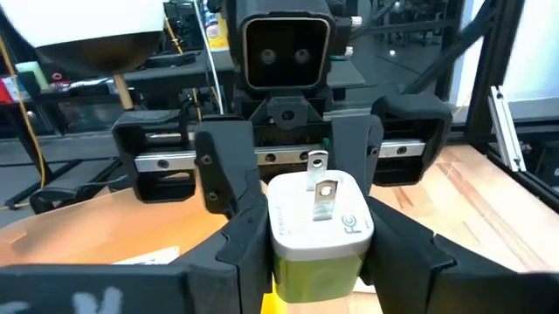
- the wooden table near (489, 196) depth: 40.7 centimeters
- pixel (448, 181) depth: 45.0 centimeters
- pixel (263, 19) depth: 13.2 centimeters
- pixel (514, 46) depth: 45.4 centimeters
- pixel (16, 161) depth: 314.0 centimeters
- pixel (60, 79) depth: 216.1 centimeters
